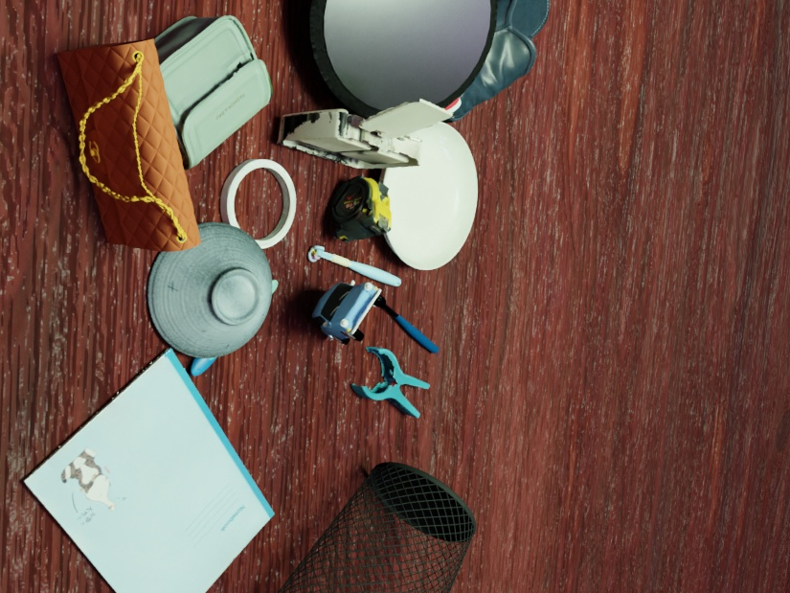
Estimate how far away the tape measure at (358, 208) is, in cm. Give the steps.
Opposite edges: (326, 212), (391, 212)
Real span ≈ 7.3 cm
Span in the image = 391 − 326 = 65 px
Focal length ≈ 880 px
Depth = focal length × real span ÷ span in the image = 880 × 7.3 ÷ 65 = 98.8 cm
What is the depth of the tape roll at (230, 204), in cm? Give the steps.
Opposite edges: (263, 158), (263, 249)
Real span ≈ 9.5 cm
Span in the image = 249 − 158 = 91 px
Depth = focal length × real span ÷ span in the image = 880 × 9.5 ÷ 91 = 91.9 cm
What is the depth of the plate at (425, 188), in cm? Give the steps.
Opposite edges: (427, 127), (434, 269)
Real span ≈ 17.5 cm
Span in the image = √((434 − 427)² + (269 − 127)²) = 142 px
Depth = focal length × real span ÷ span in the image = 880 × 17.5 ÷ 142 = 108.5 cm
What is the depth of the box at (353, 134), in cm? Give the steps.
Opposite edges: (277, 134), (448, 117)
Real span ≈ 17.9 cm
Span in the image = √((448 − 277)² + (134 − 117)²) = 172 px
Depth = focal length × real span ÷ span in the image = 880 × 17.9 ÷ 172 = 91.6 cm
